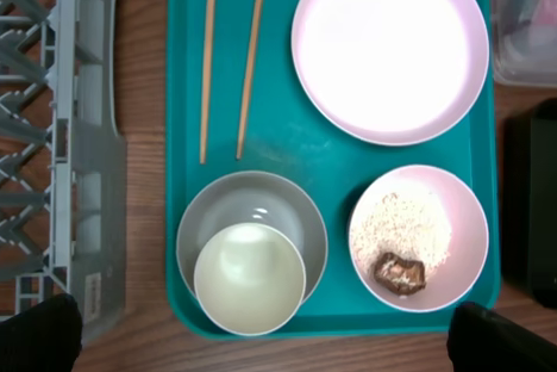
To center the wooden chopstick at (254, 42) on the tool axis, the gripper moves one centimetre to the left and three centimetres up.
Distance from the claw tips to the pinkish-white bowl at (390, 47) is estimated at thirty-four centimetres.
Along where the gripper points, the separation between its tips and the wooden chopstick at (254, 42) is thirty-one centimetres.
